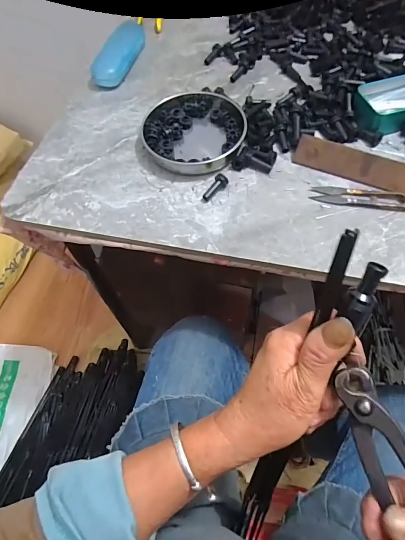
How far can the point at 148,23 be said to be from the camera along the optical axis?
655 mm

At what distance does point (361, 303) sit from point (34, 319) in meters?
1.270

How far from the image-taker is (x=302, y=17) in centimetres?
62.1

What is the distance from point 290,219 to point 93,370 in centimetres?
72.7

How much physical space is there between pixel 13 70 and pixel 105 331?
3.964 feet

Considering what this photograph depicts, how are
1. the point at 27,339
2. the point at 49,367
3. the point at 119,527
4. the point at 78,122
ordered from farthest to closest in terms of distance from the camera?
the point at 27,339, the point at 49,367, the point at 78,122, the point at 119,527

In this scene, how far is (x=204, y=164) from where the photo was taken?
0.463 metres

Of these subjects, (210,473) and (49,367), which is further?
(49,367)

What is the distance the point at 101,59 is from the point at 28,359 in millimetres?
918

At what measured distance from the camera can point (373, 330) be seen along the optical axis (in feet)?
3.657

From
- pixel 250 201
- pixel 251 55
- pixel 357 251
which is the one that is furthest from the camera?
pixel 251 55

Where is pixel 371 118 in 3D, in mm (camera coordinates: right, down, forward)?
(229, -205, 472)

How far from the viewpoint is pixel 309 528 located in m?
0.425

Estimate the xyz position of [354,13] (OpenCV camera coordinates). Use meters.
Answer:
(0.282, -0.475, 0.647)

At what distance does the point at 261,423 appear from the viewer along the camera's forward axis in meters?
0.238

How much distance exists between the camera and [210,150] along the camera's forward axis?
19.36 inches

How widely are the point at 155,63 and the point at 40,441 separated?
35.90 inches

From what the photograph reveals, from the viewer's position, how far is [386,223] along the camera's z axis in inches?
16.28

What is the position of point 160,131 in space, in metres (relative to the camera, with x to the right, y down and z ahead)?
(-0.058, -0.193, 0.485)

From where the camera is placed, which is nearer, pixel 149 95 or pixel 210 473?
pixel 210 473

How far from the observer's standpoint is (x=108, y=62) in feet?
1.872

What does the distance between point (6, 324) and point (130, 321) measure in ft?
2.127
